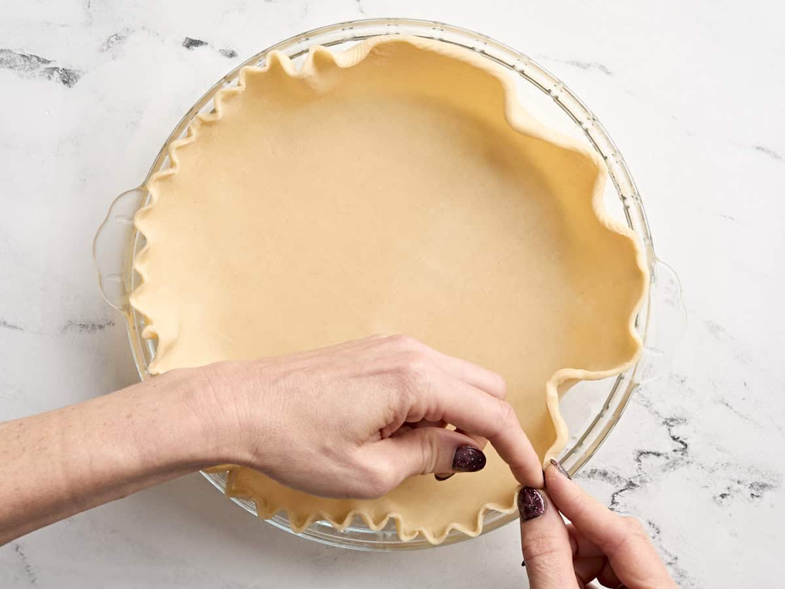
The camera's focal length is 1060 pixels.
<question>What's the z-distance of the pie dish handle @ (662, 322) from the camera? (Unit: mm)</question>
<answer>528 millimetres</answer>
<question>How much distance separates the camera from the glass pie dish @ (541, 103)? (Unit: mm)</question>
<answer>531 millimetres</answer>
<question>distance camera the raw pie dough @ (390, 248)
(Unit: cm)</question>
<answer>51.0 centimetres</answer>
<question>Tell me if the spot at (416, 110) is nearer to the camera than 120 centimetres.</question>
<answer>yep</answer>
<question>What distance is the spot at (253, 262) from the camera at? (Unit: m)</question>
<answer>0.508 metres</answer>
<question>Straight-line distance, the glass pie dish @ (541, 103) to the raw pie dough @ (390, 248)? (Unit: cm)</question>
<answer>10.8 centimetres</answer>
